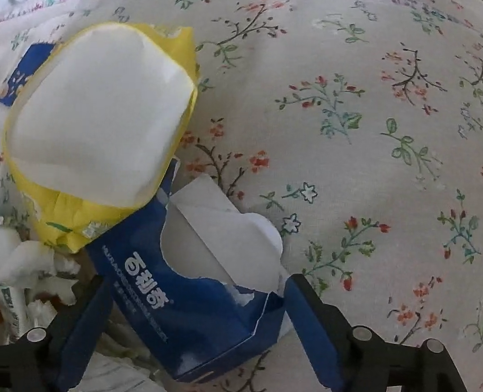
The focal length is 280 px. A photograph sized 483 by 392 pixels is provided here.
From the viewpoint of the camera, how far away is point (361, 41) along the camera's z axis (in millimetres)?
160

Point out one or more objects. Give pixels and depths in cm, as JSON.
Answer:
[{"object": "torn blue tissue box", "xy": [189, 294], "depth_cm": 10.5}, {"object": "yellow wipes pack", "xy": [103, 124], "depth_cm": 10.1}]

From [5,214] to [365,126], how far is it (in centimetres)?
25.2

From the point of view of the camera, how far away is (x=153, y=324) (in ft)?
0.35

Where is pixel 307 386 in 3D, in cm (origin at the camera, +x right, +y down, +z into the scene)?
(3.8, 9.7, 11.7)

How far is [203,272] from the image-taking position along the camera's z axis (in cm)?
11.2

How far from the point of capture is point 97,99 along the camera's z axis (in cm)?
9.9

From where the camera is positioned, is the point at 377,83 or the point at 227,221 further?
the point at 377,83

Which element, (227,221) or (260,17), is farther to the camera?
(260,17)

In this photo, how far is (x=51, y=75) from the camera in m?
0.09

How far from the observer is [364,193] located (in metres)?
0.14

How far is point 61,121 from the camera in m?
0.09

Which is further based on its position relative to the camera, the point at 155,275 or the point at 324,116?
the point at 324,116

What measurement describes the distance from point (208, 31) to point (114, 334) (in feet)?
0.66

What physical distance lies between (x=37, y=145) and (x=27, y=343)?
75mm

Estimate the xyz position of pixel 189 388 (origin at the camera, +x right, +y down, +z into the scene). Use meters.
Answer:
(-0.024, 0.103, 0.120)

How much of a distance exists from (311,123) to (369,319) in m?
0.11

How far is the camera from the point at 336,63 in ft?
0.51
